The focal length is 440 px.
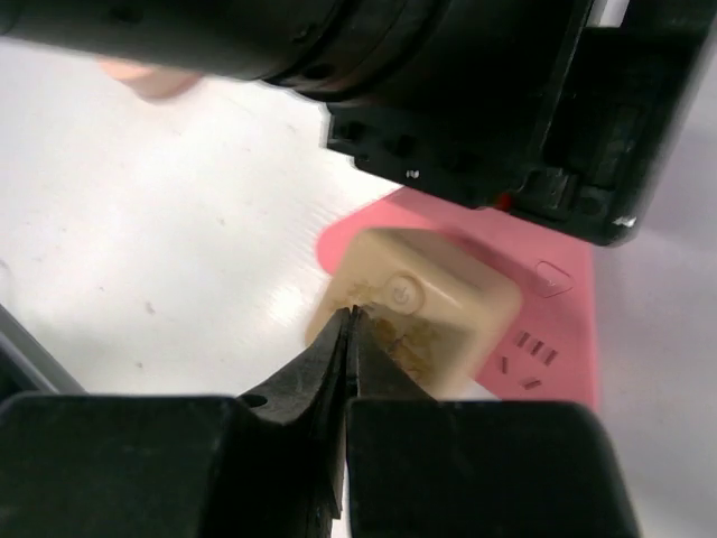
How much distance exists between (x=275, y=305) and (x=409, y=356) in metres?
0.148

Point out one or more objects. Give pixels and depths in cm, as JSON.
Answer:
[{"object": "beige block", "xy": [431, 304], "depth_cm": 14.3}]

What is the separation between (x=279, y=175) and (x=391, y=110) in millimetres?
167

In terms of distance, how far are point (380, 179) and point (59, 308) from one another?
280 mm

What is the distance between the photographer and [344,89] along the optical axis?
84 millimetres

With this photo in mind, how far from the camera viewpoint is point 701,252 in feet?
0.646

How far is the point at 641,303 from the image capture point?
203 millimetres

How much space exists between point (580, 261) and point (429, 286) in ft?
0.243

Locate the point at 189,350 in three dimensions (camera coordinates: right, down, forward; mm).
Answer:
(-120, 56, 295)

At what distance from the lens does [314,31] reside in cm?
6.2

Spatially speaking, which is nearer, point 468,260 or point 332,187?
point 468,260

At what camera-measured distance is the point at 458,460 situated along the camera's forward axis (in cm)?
3.1

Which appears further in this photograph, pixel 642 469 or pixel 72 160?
pixel 72 160

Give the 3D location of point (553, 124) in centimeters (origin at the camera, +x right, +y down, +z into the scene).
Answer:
(4.7, -3.6, 11.0)

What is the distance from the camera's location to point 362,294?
0.504ft

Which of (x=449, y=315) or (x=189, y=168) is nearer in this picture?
(x=449, y=315)

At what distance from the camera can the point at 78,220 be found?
34.8 centimetres

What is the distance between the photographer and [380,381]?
87mm
